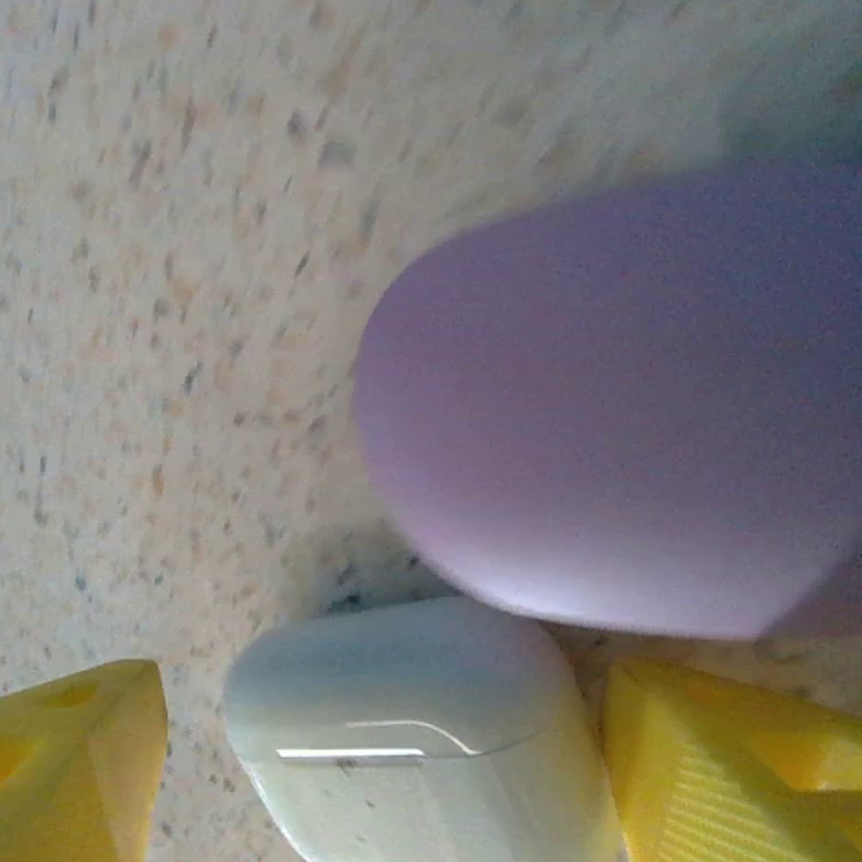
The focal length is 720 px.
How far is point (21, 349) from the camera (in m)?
0.144
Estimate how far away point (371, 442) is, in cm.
7.7
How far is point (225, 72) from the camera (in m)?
0.100
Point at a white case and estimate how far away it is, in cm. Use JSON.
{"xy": [413, 735], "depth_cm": 9.0}
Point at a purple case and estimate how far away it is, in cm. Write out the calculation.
Location: (647, 437)
Endpoints: (655, 183), (655, 634)
Size in pixels = 634 - 183 = 451 px
Actual size ≈ 3.9 cm
Distance = focal length × actual size / size in pixels = 720 × 3.9 / 451 = 6.2 cm
